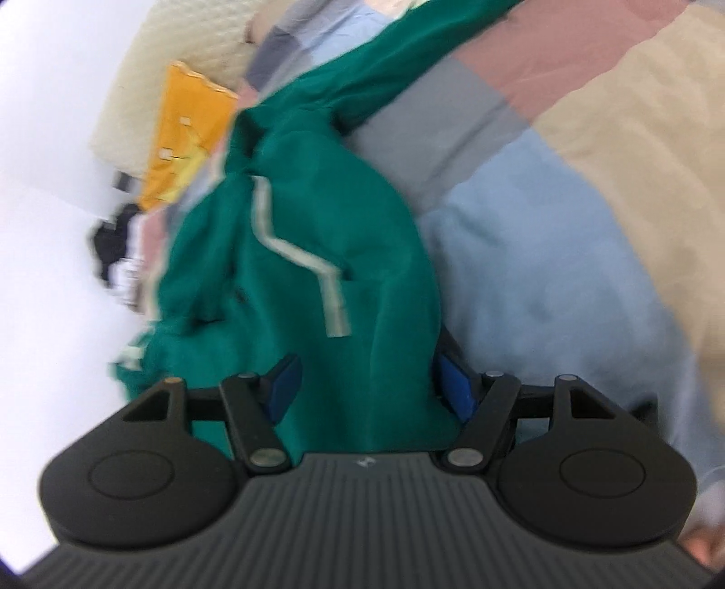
Query: How far apart, point to point, are the spot at pixel 478,347 and the patchwork bed near 566,253, in cm? Return JSON.
Result: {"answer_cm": 7.2}
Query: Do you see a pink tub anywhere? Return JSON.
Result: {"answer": false}
